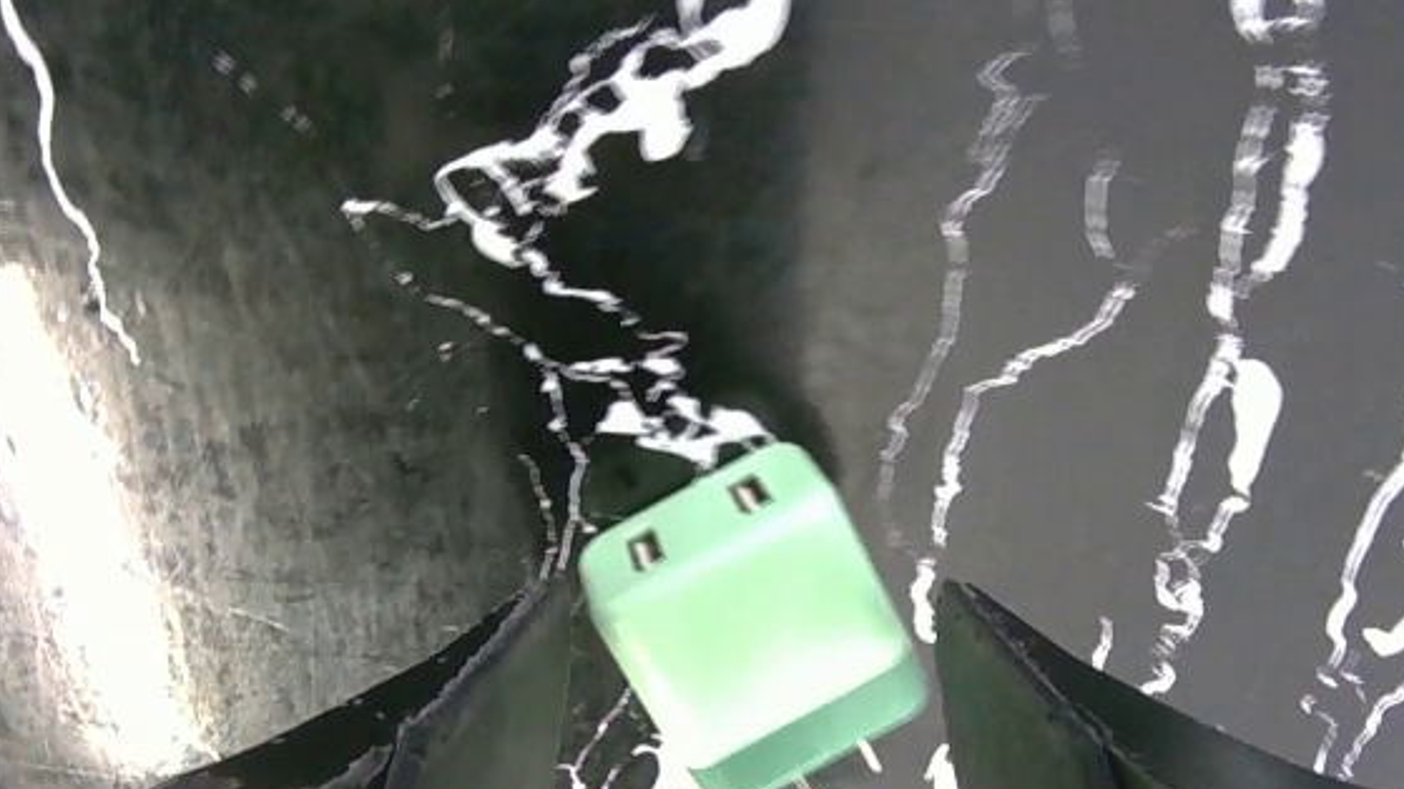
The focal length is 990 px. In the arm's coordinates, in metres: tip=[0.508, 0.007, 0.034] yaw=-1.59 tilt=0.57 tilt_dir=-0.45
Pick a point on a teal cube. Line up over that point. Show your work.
Teal cube: pixel (742, 611)
Where the gripper would land: (749, 601)
Gap right in the image ≈ -0.002 m
Gap up in the image ≈ 0.001 m
Image right, in the arm's axes = (cos(yaw), sin(yaw)) = (cos(-1.59), sin(-1.59)) = (-0.019, -1.000)
Image up, in the arm's axes = (-sin(yaw), cos(yaw)) = (1.000, -0.019)
Move = gap right * image right + gap up * image up = -0.002 * (-0.019, -1.000) + 0.001 * (1.000, -0.019) = (0.001, 0.002) m
New position = tip + move = (0.508, 0.007) + (0.001, 0.002) = (0.509, 0.009) m
Distance to move = sqrt(0.001^2 + 0.002^2) = 0.002 m
Already lined up (within 0.02 m)? 0.002 < 0.02, so yes
